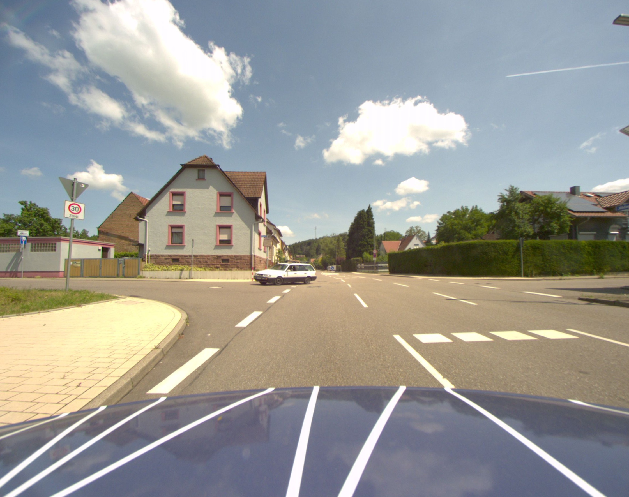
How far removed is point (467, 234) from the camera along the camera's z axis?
6237 cm

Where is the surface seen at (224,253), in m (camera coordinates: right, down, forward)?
(-7.59, 0.44, 21.49)

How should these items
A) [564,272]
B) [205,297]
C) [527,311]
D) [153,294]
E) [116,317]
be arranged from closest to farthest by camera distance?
[116,317], [527,311], [205,297], [153,294], [564,272]

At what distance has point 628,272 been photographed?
21.1 m

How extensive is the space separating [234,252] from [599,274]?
30.4m

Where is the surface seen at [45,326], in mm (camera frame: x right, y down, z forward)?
(-6029, 1761, 5694)

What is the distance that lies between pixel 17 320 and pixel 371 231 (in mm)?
53249

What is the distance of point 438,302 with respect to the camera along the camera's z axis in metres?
9.90

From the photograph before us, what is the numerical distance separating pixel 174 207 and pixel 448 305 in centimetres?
2169

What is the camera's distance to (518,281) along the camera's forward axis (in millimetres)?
19475

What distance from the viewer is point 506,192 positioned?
23.1 meters

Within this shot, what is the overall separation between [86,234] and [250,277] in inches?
1785

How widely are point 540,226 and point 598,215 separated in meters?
6.12

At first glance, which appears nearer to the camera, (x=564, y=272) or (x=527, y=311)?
(x=527, y=311)

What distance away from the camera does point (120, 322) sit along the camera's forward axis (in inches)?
249

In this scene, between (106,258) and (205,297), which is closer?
(205,297)

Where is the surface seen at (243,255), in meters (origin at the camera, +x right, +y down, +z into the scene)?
(-6.00, 0.66, 21.50)

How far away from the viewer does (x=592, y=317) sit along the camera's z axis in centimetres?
691

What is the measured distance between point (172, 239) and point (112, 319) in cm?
1720

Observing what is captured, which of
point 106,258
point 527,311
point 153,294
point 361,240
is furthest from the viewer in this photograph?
point 361,240

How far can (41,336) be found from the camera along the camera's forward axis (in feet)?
16.3

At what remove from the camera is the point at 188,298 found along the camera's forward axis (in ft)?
34.8

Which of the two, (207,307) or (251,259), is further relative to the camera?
(251,259)
